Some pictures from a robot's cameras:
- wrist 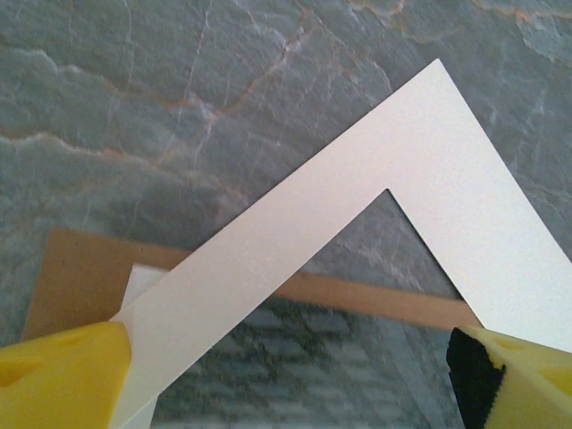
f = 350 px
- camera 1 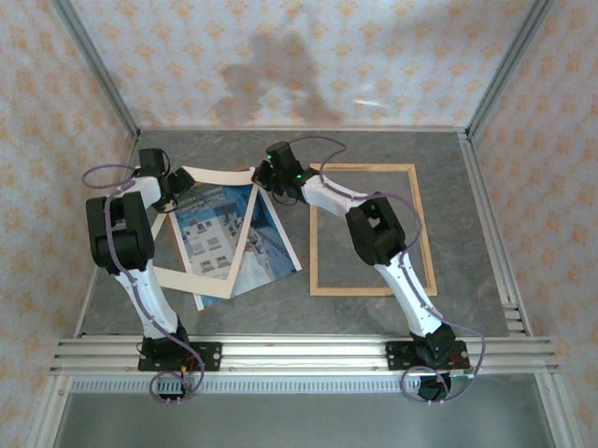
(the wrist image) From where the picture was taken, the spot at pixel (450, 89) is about 13 cm away.
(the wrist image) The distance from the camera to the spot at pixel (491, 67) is 14 cm.
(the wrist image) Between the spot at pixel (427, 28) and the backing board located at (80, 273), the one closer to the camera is the backing board located at (80, 273).
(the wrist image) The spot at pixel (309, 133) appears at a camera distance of 12 cm.
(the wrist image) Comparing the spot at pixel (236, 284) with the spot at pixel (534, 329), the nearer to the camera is the spot at pixel (236, 284).
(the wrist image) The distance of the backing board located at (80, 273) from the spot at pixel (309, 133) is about 8 cm.
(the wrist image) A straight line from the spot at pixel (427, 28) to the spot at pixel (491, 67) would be 3 cm long.
